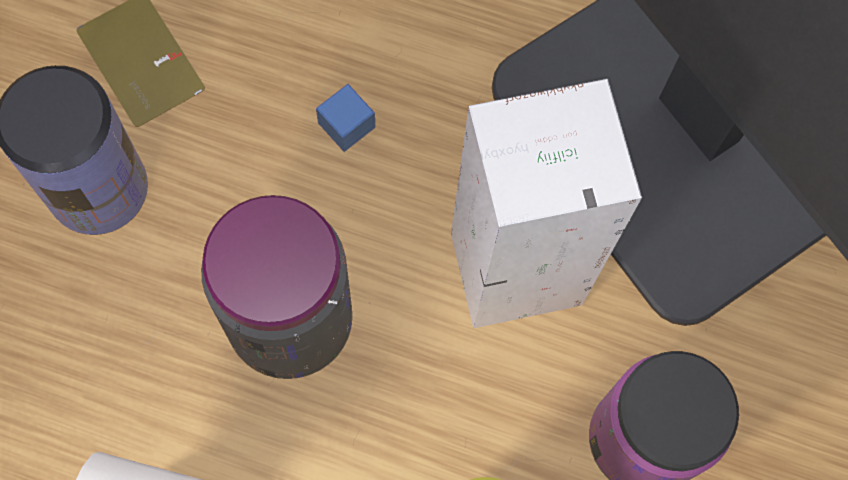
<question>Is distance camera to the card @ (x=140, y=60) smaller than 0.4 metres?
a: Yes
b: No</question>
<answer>b</answer>
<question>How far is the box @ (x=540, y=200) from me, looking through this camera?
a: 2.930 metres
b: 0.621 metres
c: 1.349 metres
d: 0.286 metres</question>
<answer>b</answer>
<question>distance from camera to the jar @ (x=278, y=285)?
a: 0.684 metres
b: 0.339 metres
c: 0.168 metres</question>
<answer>a</answer>
